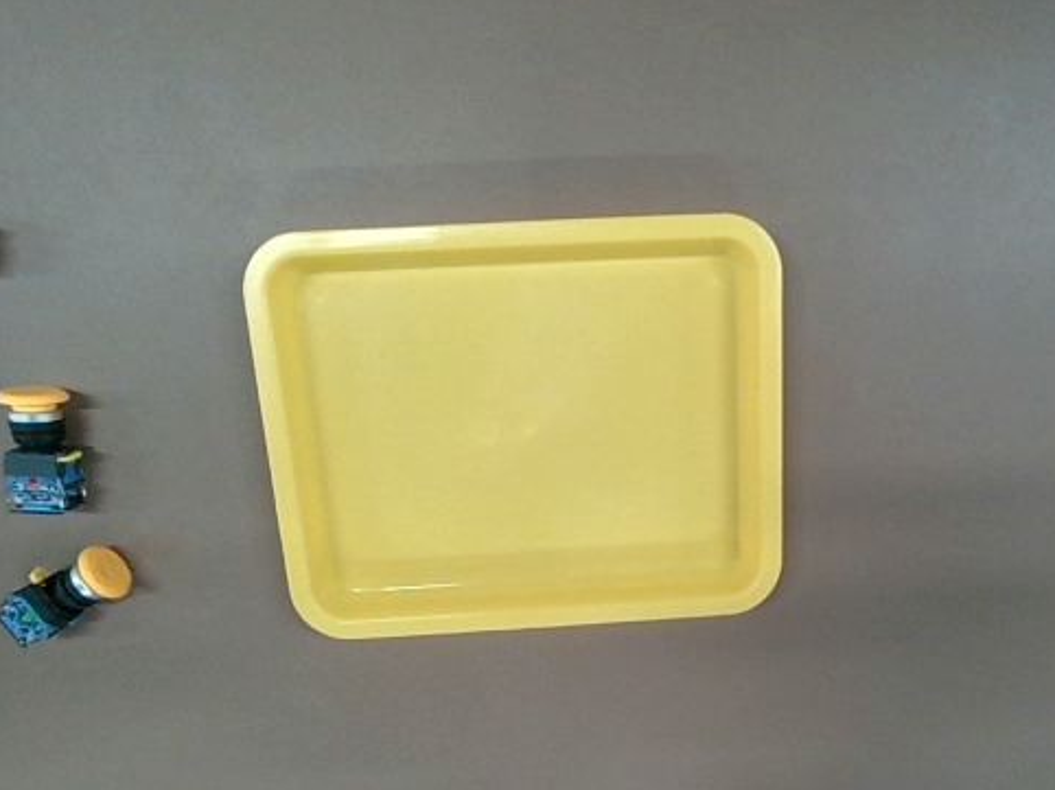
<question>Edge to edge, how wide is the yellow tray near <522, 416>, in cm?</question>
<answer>Something like 33.3 cm.</answer>
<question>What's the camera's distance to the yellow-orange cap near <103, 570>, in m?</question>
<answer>0.555 m, roughly.</answer>
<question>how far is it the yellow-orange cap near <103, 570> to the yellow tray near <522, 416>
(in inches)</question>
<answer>About 11.6 in apart.</answer>
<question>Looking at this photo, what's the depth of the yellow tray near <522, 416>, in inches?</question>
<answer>It's 22.3 in away.</answer>
